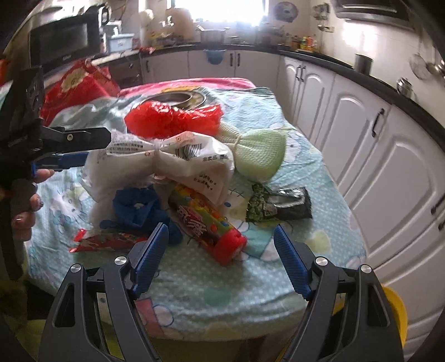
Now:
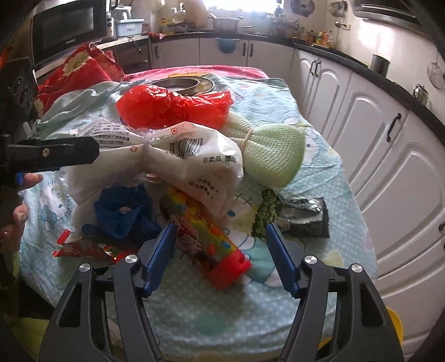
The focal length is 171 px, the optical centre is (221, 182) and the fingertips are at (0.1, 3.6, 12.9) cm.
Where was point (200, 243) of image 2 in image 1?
[204, 225]
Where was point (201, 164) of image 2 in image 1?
[202, 163]
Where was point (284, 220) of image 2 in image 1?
[272, 205]
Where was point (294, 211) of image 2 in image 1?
[279, 198]
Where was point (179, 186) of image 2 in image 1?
[184, 182]
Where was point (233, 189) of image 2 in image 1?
[227, 180]
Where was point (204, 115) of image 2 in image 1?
[200, 125]
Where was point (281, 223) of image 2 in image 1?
[269, 208]
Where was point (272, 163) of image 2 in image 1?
[258, 160]
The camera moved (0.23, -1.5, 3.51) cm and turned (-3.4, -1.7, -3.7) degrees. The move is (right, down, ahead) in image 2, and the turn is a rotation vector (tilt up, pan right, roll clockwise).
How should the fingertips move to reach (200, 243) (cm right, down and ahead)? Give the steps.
Match in image 1: (204, 225)
Lens distortion: small
With the camera's turn undone = (204, 225) rotated by (3.4, 1.7, 3.7) degrees = (207, 213)
Shift in y = 213 - 243 = -30 px
Pixels from centre = 213 - 182 = 31 px
Depth = (focal length * move down - pixels from centre * move ahead) / shift = (171 * (-1.5) - 31 * 3.51) / (-30) = (-256.5 - 108.81) / (-30) = -365.31 / (-30) = 12.2 cm
Right of the camera: about -1.6 cm
Down from the camera: about 4.6 cm
Offset = (right, down, depth) - fingertips = (-1.6, 4.6, 12.2) - (0.1, 3.6, 12.9) = (-1.7, 1.0, -0.7) cm
Between the fingers? yes
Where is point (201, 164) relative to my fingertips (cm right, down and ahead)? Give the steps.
Match in image 1: (202, 163)
Lens distortion: too large to triangulate
Depth: about 11.7 cm
Right of the camera = (x - centre x) * depth / focal length = (201 - 221) * 11.7 / 171 = -1.4 cm
Down from the camera = (y - centre y) * depth / focal length = (164 - 182) * 11.7 / 171 = -1.2 cm
Offset = (right, down, depth) - fingertips = (-1.4, -1.2, 11.7) - (0.1, 3.6, 12.9) = (-1.5, -4.8, -1.2) cm
Between the fingers? no
